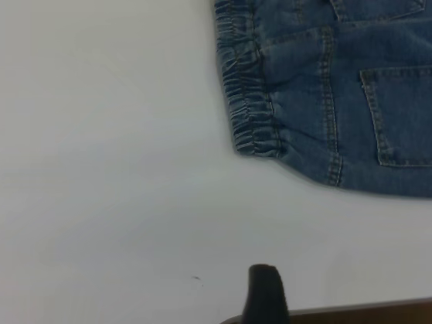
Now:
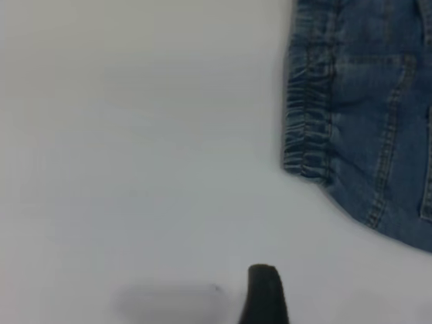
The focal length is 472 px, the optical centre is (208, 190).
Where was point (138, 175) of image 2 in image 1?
[97, 187]
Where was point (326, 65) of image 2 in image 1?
[253, 52]
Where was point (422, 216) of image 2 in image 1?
[381, 163]
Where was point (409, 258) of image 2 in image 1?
[381, 207]
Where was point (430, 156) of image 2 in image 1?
[373, 111]
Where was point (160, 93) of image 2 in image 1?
[106, 110]
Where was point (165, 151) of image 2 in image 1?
[120, 159]
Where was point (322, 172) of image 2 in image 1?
[274, 144]
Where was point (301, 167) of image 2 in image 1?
[253, 144]
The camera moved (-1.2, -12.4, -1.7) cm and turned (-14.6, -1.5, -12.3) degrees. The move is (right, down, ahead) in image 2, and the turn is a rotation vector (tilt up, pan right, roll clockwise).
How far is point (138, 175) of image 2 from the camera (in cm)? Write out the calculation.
Same point in image 1: (97, 187)
Lens distortion: small
Corrected for the turn = (97, 187) rotated by (14.6, 1.5, 12.3) degrees = (122, 42)
Disparity in y = 42 - 175 = -133 px
Pixels from centre = 42 - 190 = -148 px
Depth = (focal length * move down - pixels from centre * move ahead) / disparity = (472 * (-12.4) - (-148) * (-1.7)) / (-133) = (-5852.8 - 251.6) / (-133) = -6104.4 / (-133) = 45.9 cm
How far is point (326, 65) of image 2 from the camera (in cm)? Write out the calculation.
Same point in image 1: (253, 52)
Lens distortion: small
Corrected for the turn = (253, 52) rotated by (14.6, 1.5, 12.3) degrees = (317, -76)
Disparity in y = -76 - 65 = -141 px
Pixels from centre = -76 - 190 = -266 px
Depth = (focal length * move down - pixels from centre * move ahead) / disparity = (472 * (-12.4) - (-266) * (-1.7)) / (-141) = (-5852.8 - 452.2) / (-141) = -6305 / (-141) = 44.7 cm
